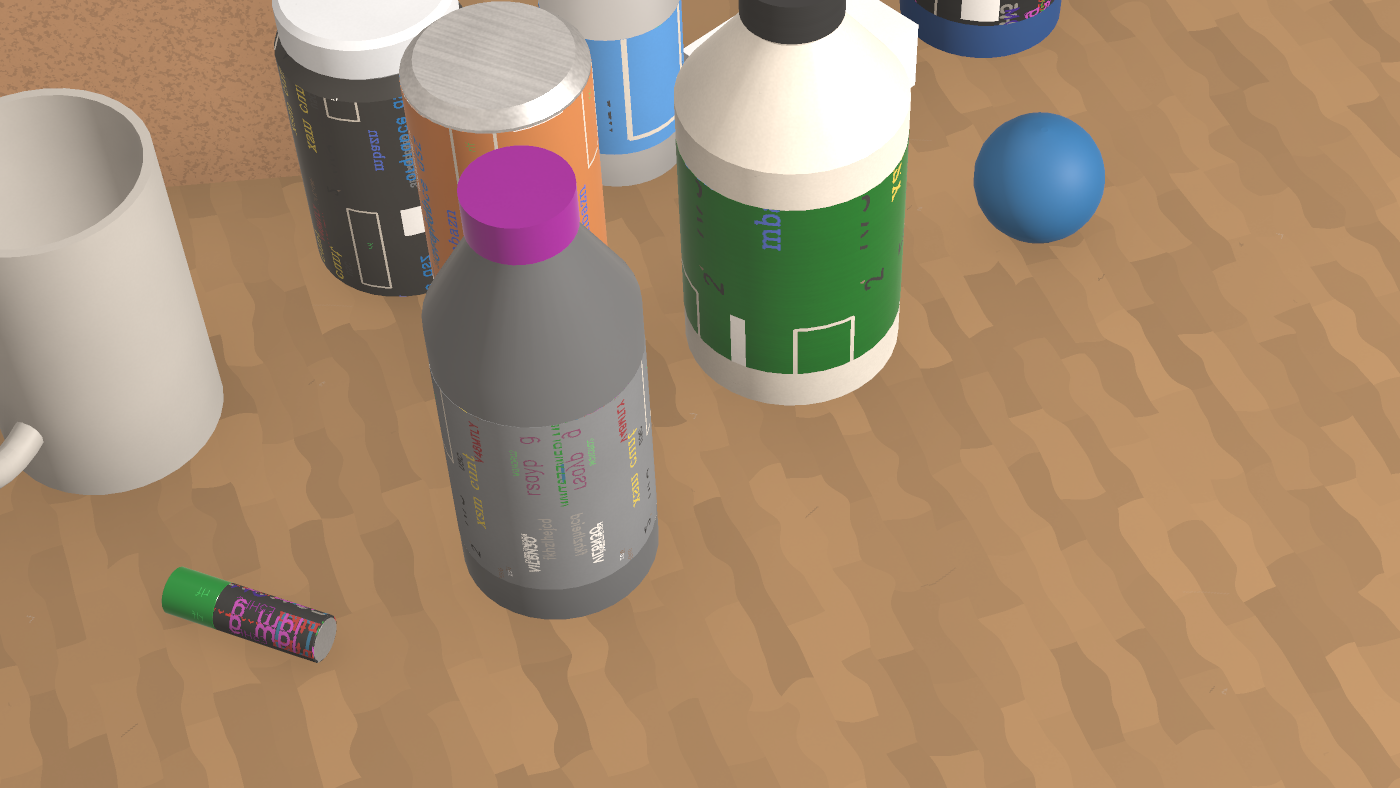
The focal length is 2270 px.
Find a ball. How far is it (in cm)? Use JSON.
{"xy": [1039, 177], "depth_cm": 72.4}
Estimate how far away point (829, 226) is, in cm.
65.4
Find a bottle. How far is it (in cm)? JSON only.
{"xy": [542, 394], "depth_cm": 58.6}
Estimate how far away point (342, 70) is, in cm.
67.0
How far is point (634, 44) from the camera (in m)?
0.733
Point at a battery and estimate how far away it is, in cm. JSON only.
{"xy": [249, 614], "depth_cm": 65.0}
